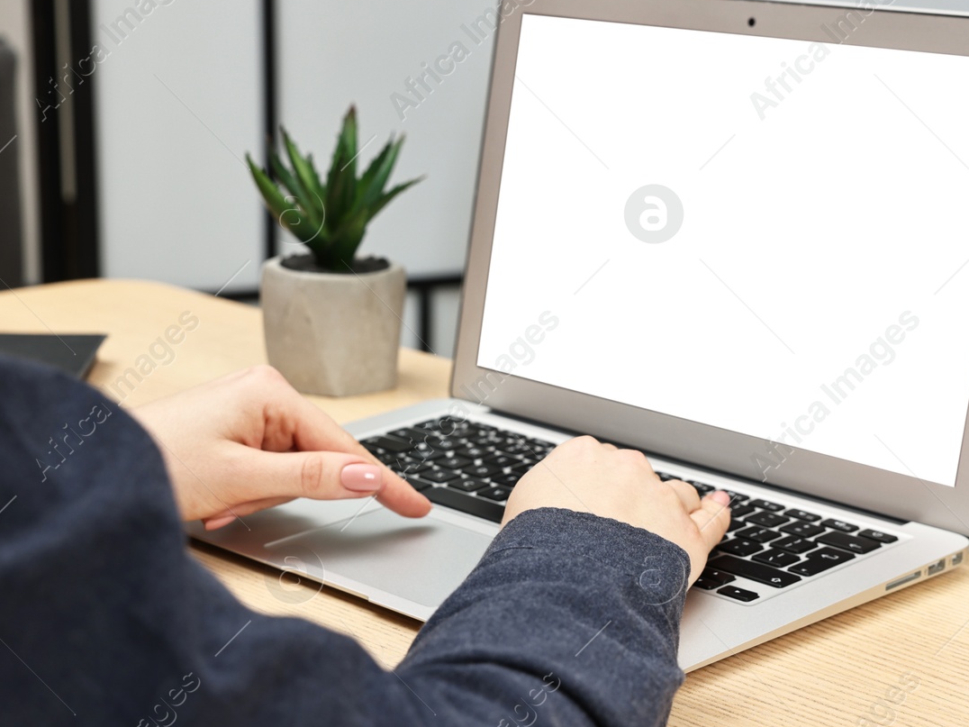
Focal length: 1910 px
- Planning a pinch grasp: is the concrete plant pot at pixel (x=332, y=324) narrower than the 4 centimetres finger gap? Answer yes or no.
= No.
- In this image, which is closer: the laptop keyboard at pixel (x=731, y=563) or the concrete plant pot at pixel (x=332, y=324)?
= laptop keyboard
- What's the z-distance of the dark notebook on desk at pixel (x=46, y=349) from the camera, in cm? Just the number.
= 105.6
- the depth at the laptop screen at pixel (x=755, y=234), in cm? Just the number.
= 86.5
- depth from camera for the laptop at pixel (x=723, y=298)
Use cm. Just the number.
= 87.6
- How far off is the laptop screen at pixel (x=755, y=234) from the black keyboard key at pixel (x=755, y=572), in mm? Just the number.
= 178
